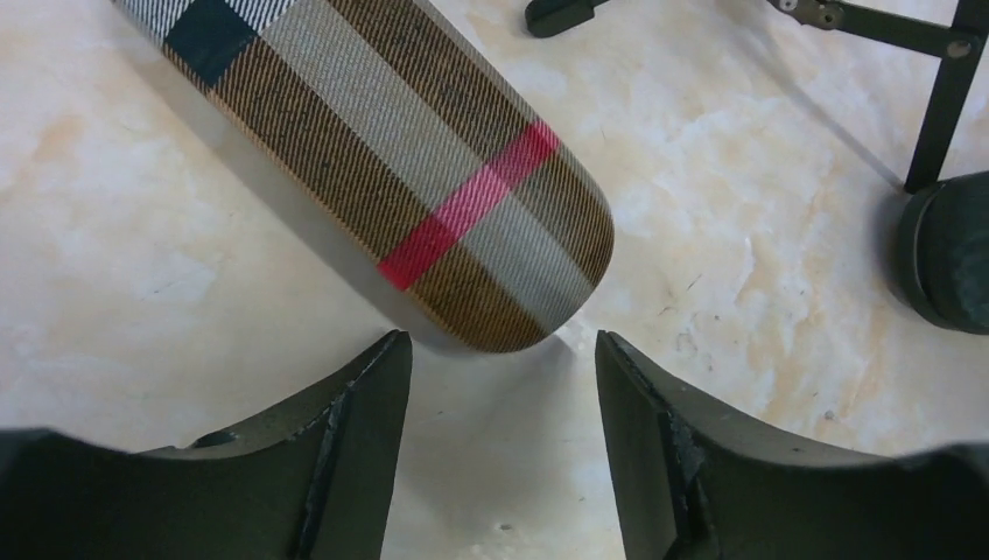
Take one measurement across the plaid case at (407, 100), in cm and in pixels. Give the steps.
Physical size ≈ 5.6 cm
Edge pixels: (306, 190), (472, 45)
Size in pixels = √((472 - 306)² + (190 - 45)²) = 220 px
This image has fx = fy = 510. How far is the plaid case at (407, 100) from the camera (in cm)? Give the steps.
Distance from the camera = focal length × physical size / size in pixels = 510 × 5.6 / 220 = 13.0 cm
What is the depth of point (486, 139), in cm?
12.7
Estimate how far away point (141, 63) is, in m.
0.15
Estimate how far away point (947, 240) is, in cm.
17.6
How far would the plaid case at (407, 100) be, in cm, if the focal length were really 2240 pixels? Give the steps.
Distance from the camera = focal length × physical size / size in pixels = 2240 × 5.6 / 220 = 57.0 cm
